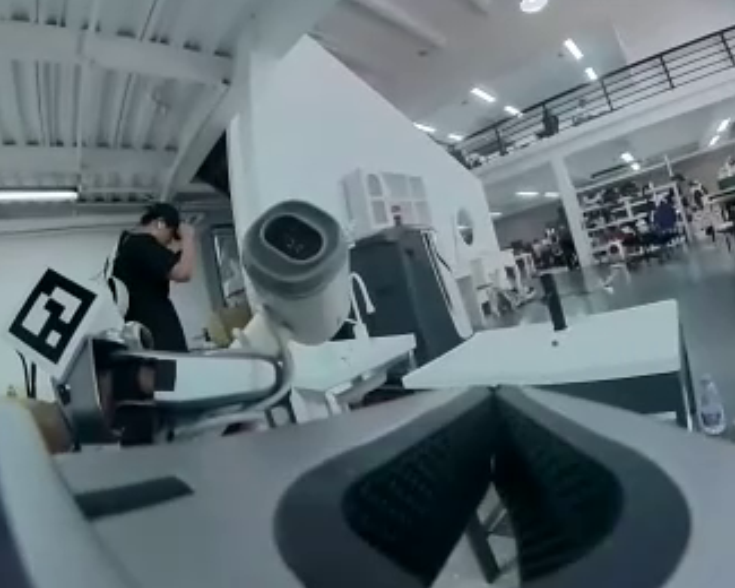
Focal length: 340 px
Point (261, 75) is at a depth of 1.90 metres.
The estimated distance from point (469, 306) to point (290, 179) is 2.30 metres.
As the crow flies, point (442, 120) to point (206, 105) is 7.10 metres.
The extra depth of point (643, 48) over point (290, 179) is 1.76 metres.
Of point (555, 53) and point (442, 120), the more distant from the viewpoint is point (442, 120).
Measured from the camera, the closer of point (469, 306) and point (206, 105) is point (206, 105).
